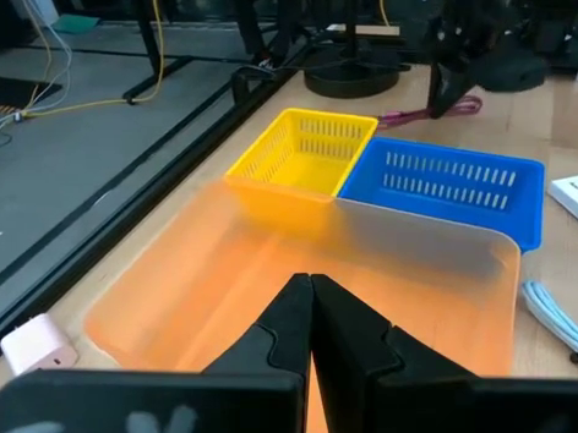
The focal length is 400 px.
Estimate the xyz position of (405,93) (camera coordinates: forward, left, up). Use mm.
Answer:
(602, -172, 183)

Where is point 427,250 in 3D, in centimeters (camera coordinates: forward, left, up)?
(32.7, -11.1, -2.7)

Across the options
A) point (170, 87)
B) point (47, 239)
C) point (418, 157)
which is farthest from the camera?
point (170, 87)

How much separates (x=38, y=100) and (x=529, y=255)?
363.8cm

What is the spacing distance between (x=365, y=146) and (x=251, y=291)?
0.600 ft

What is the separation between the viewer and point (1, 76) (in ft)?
11.60

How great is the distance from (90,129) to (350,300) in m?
2.93

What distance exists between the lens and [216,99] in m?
2.73

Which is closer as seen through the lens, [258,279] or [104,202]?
[258,279]

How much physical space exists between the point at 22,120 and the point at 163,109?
1.12 metres

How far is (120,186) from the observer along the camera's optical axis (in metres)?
2.04

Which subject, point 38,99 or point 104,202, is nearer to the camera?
point 104,202

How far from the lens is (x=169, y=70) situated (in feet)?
10.70

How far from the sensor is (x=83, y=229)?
1.78m

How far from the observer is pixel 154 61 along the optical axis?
3.09 m

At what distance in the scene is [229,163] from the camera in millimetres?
506

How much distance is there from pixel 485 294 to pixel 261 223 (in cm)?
20.5

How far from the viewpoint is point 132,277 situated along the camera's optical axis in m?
0.30

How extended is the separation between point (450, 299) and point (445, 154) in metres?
0.14

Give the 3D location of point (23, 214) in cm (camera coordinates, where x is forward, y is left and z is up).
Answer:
(193.5, 136.0, 1.0)

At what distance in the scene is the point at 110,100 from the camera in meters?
2.91

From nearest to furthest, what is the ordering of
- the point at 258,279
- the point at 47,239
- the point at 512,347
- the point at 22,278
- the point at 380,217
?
1. the point at 512,347
2. the point at 380,217
3. the point at 258,279
4. the point at 22,278
5. the point at 47,239
